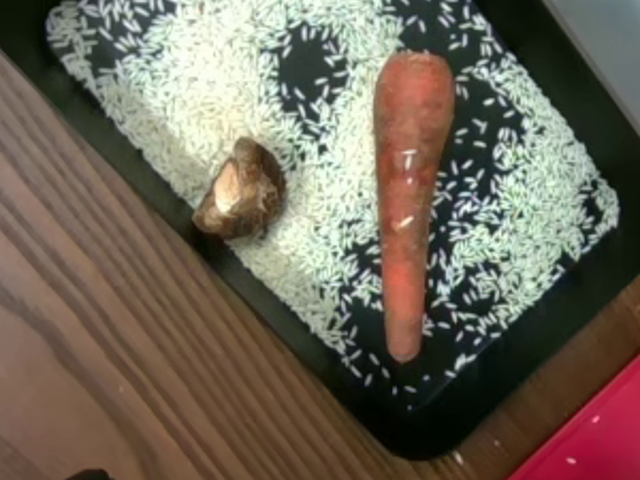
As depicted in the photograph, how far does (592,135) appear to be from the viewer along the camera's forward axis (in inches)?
13.17

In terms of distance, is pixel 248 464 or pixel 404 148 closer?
pixel 404 148

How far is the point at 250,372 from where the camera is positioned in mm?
347

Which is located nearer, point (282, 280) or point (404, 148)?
point (404, 148)

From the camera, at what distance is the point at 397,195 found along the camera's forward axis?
1.035 ft

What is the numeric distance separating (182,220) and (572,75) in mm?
193

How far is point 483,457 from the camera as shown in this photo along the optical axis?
14.19 inches

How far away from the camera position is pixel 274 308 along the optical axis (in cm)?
33.8

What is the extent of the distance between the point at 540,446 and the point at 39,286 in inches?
10.25

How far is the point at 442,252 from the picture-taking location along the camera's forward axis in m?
0.345

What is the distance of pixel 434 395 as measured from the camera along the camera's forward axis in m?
0.350

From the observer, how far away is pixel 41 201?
13.11 inches

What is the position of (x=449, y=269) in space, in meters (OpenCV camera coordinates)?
(0.066, 0.015, 0.345)

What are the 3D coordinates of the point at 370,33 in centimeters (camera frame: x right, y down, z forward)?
(2.5, -9.8, 33.2)

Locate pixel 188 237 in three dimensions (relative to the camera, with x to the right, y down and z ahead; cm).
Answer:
(-5.5, -0.1, 32.1)

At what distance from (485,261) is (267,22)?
0.505ft

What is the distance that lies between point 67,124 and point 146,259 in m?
0.067

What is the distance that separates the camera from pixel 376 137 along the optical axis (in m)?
0.320

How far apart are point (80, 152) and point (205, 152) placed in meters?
0.053

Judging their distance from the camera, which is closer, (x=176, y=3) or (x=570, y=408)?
(x=176, y=3)

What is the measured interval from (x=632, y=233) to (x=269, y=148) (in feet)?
0.620
